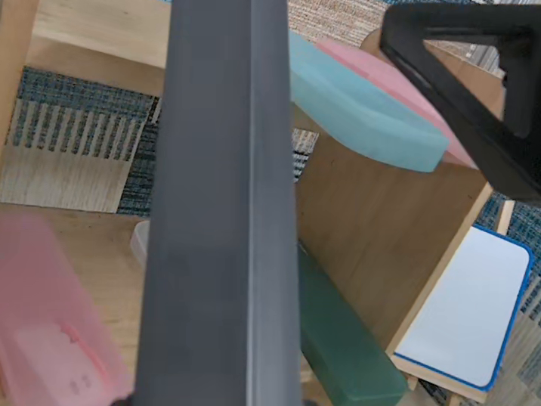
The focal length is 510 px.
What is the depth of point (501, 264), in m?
0.73
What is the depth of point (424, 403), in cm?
79.9
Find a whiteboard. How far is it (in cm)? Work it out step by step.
Location: (454, 341)
Opposite edges: (442, 372), (498, 236)
Size in pixels = √((498 − 442)² + (372 − 236)²) = 147 px
Actual size ≈ 20.2 cm
Distance from the camera = focal length × actual size / size in pixels = 510 × 20.2 / 147 = 70.1 cm
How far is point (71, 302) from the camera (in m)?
0.38
